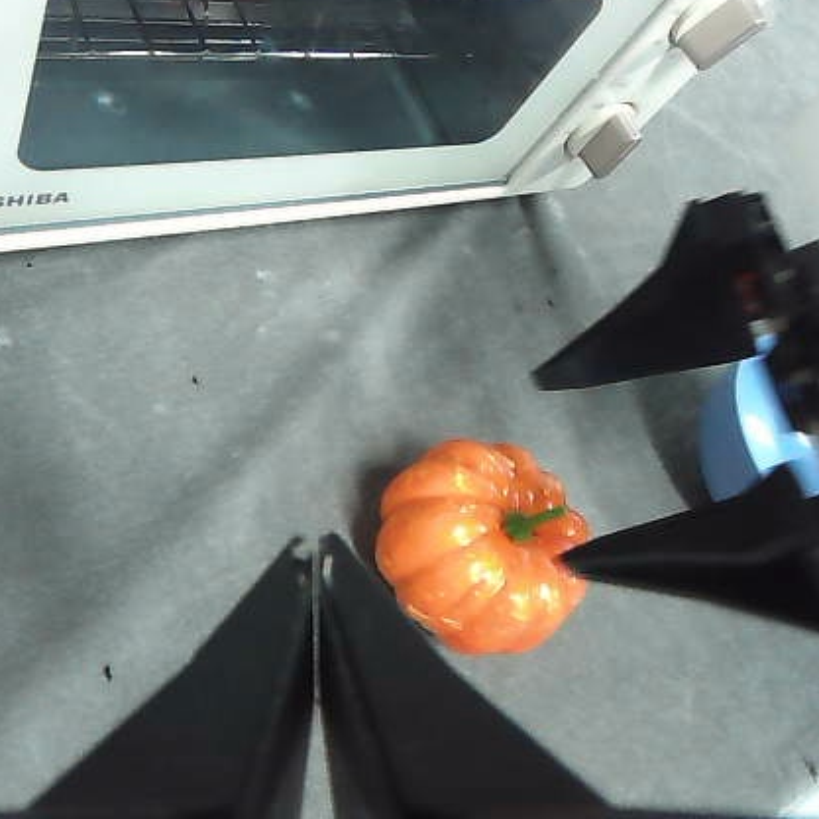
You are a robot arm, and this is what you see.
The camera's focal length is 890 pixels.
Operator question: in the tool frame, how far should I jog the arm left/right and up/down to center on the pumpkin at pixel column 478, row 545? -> You'd move 2.3 inches to the right and 4.5 inches down.
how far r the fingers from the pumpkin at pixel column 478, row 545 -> Close to 8.7 inches.
